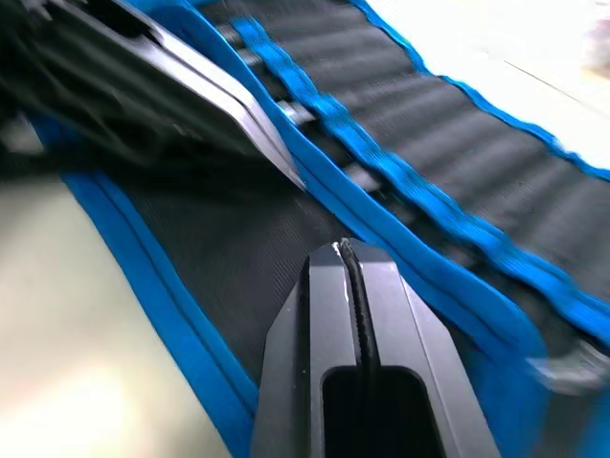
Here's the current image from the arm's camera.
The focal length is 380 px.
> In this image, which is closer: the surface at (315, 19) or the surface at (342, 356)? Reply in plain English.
The surface at (342, 356) is nearer the lens.
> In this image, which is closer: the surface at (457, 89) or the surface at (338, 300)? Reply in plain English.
The surface at (338, 300) is nearer the lens.
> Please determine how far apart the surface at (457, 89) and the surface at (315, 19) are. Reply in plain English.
I'd say 0.080 m.
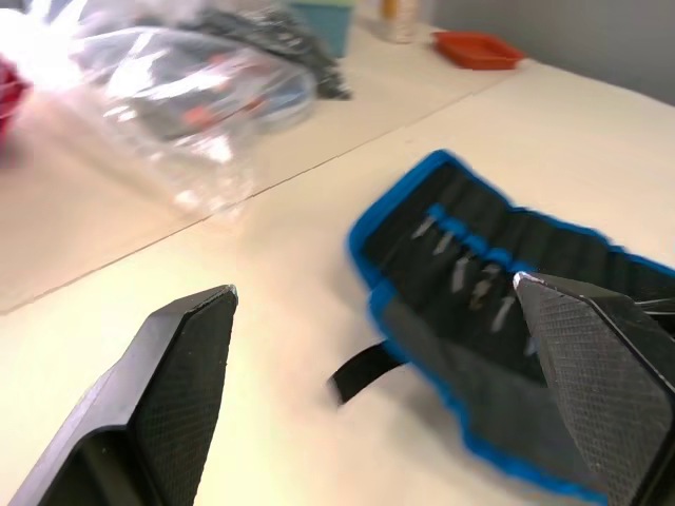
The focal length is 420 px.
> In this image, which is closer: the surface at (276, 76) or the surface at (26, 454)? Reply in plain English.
The surface at (26, 454) is nearer the lens.
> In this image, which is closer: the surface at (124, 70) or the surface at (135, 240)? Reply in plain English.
The surface at (135, 240) is nearer the lens.
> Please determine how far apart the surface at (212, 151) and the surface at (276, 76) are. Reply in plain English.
I'd say 0.089 m.
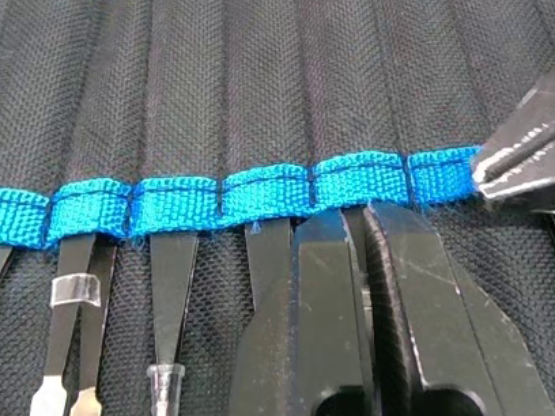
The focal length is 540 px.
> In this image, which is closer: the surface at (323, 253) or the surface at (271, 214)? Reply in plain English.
The surface at (323, 253) is nearer the lens.
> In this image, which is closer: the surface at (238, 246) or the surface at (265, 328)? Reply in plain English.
The surface at (265, 328) is nearer the lens.
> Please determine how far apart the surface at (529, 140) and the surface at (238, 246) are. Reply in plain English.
I'd say 0.056 m.
